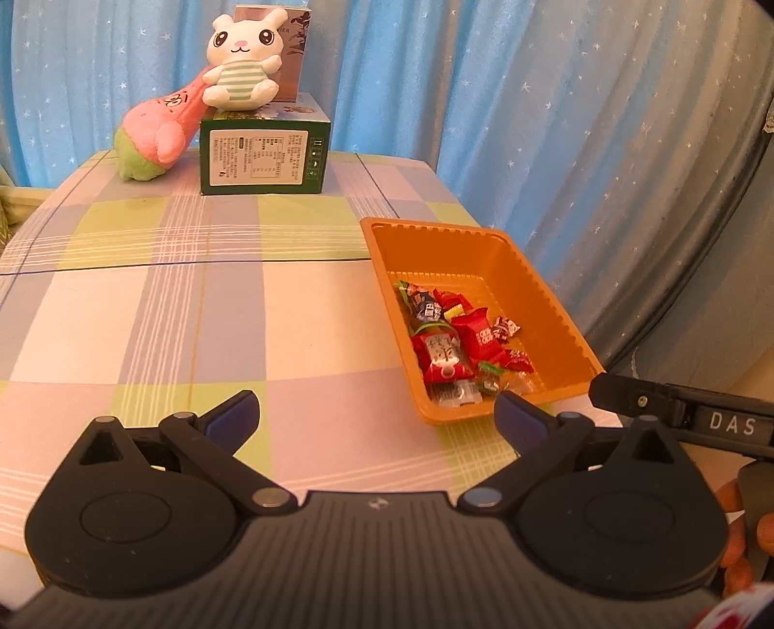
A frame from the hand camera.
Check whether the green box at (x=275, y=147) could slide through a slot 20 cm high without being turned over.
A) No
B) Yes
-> B
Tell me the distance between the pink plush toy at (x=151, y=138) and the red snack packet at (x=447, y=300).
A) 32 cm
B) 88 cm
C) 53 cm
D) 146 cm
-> C
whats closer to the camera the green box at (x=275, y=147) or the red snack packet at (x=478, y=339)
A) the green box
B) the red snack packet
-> B
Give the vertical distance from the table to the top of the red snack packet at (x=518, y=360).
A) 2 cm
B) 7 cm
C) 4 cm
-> A
